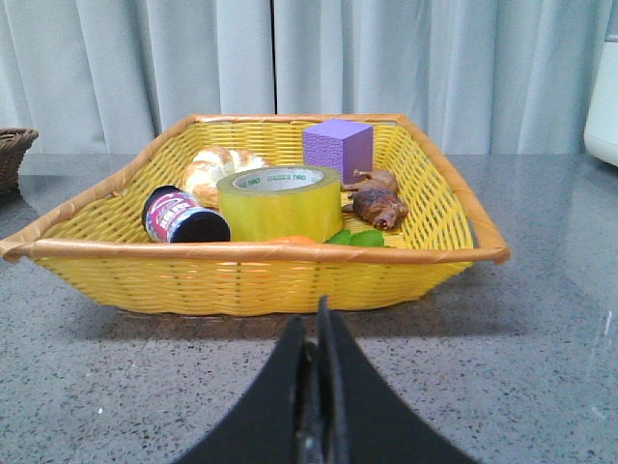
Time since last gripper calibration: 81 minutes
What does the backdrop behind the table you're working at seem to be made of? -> Fabric
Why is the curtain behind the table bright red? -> The curtain isn't red; it's a pale bluish grey.
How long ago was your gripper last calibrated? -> 81 minutes ago
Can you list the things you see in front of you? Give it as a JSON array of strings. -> ["basket", "purple cube", "roll of tape", "can", "croissant-looking pastry", "brown lumpy object", "green object", "orange object", "speckled tabletop", "curtain", "dark gripper"]
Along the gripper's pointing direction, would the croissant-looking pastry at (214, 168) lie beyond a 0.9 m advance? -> No
